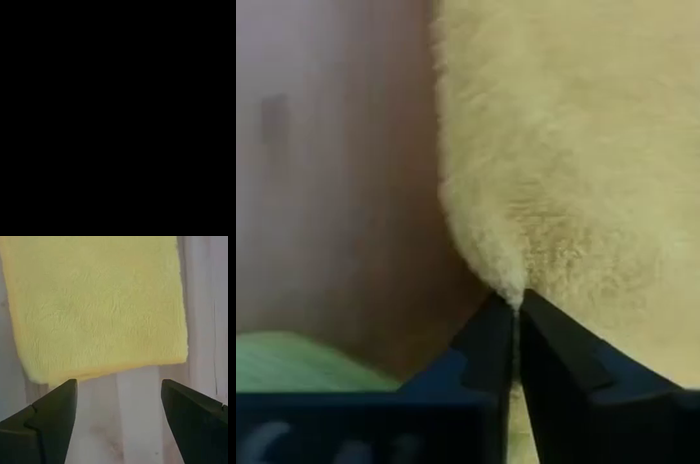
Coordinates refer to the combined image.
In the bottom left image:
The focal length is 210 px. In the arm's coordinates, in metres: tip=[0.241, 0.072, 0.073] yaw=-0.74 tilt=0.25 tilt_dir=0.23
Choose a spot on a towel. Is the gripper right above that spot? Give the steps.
Towel: at (94, 306)
Spot straight below the gripper: (99, 358)
Gap right in the image ≈ -0.005 m
Gap up in the image ≈ 0.046 m
Image right, in the arm's axes = (cos(yaw), sin(yaw)) = (cos(-0.74), sin(-0.74)) = (0.738, -0.674)
Image up, in the arm's axes = (-sin(yaw), cos(yaw)) = (0.674, 0.738)
Move = gap right × image right + gap up × image up = -0.005 × (0.738, -0.674) + 0.046 × (0.674, 0.738) = (0.027, 0.037) m
Goal = tip + move = (0.241, 0.072) + (0.027, 0.037) = (0.268, 0.109) m
Length of the move = √(0.027² + 0.037²) = 0.046 m
Lined up (within 0.02 m)? 0.046 ≥ 0.02, so no
